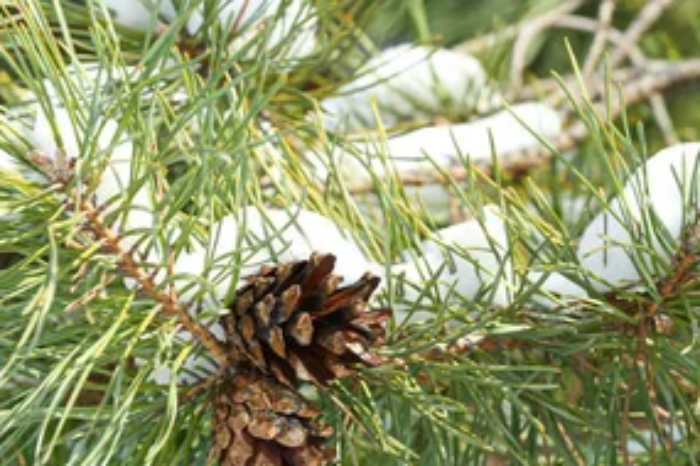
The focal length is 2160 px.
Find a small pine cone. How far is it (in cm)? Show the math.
Pixel: (305, 322)
Opposite edges: (224, 317), (381, 327)
Size in pixels = √((381 − 224)² + (327 − 317)²) = 157 px
Physical size ≈ 4.0 cm
Distance from the camera = focal length × physical size ÷ size in pixels = 2160 × 4.0 ÷ 157 = 55.0 cm
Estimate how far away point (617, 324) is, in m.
0.589
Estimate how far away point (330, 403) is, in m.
0.586
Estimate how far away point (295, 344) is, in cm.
55.1
